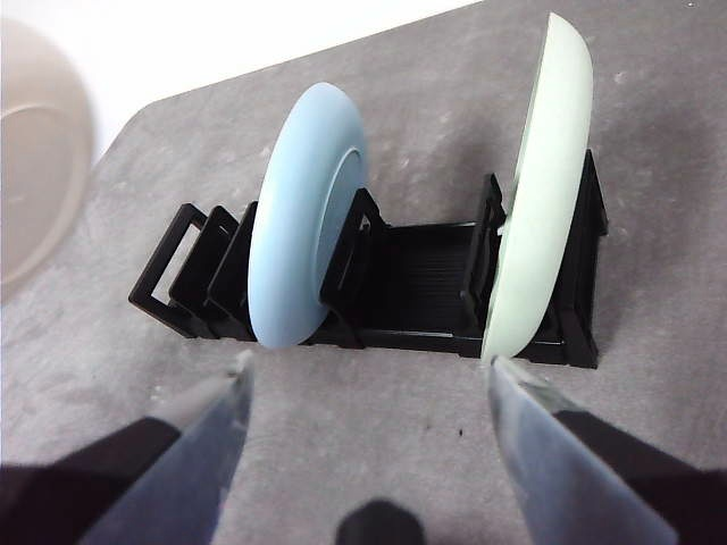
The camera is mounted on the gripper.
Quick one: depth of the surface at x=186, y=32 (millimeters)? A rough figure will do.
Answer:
Somewhere near 813 millimeters.
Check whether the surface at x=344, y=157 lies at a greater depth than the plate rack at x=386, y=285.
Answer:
nope
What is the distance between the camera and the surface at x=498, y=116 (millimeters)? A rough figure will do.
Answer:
503 millimeters from the camera.
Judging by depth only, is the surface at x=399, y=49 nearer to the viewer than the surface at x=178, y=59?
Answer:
yep
